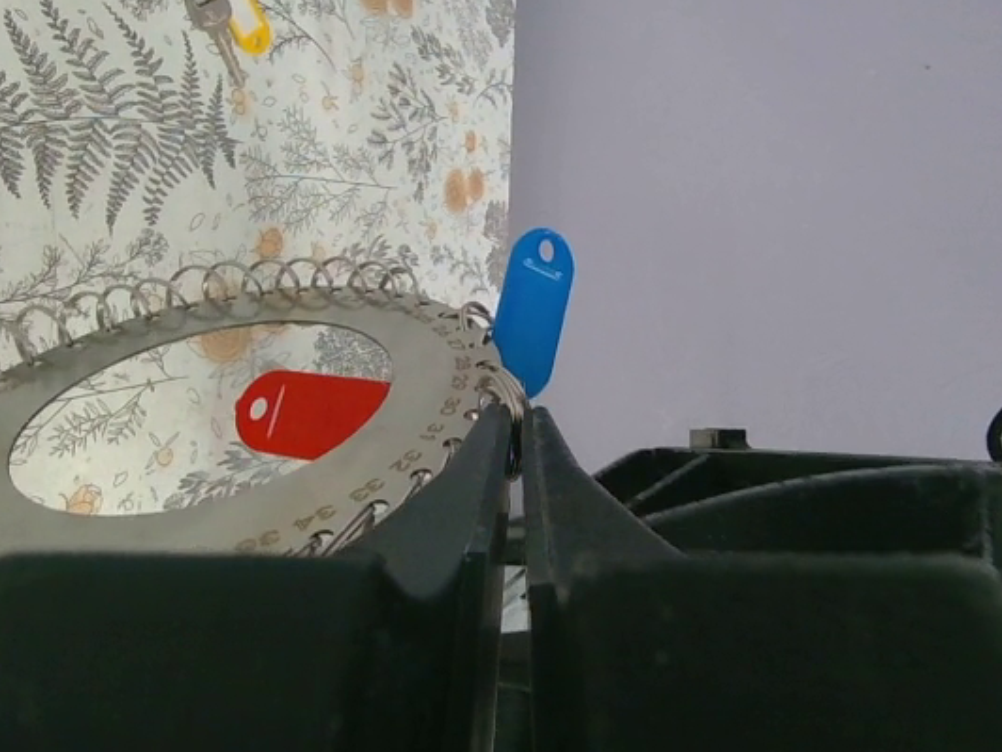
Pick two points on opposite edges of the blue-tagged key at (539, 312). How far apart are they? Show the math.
True size: about 1.8 cm
Opposite edges: (500, 304), (564, 318)
Size in pixels = sqrt((564 - 500)^2 + (318 - 304)^2) = 66 px
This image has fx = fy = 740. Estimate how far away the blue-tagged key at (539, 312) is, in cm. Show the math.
Depth = focal length * true size / size in pixels = 740 * 1.8 / 66 = 20.2 cm
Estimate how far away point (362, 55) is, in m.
0.503
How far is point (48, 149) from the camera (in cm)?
30.4
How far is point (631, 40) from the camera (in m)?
0.761
